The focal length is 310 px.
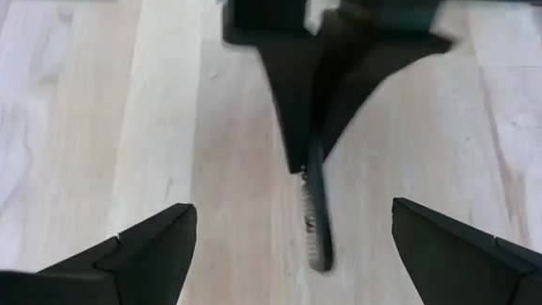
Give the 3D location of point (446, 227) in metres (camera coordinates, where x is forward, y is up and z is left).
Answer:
(0.081, -0.020, -0.047)

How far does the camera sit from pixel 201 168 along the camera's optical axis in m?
0.19

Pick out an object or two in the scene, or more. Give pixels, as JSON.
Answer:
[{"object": "comb", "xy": [315, 222]}]

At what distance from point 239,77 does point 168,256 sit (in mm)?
152

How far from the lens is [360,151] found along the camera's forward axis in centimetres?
19.5

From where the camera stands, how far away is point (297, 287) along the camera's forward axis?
6.75 inches

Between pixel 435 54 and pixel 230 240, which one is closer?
pixel 435 54

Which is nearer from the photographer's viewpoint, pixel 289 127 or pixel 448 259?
pixel 448 259

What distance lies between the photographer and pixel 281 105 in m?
0.12

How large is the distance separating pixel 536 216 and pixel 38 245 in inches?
11.71

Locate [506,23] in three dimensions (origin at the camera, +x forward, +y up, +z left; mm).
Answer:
(226, 95, -172)

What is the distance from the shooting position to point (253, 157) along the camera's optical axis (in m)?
0.19

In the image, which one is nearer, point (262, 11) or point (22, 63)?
point (262, 11)

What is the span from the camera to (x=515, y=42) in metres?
0.22

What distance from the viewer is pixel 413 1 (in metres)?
0.10

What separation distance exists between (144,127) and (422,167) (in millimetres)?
180

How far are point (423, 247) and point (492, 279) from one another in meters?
0.02

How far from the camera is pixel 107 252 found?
0.06 m
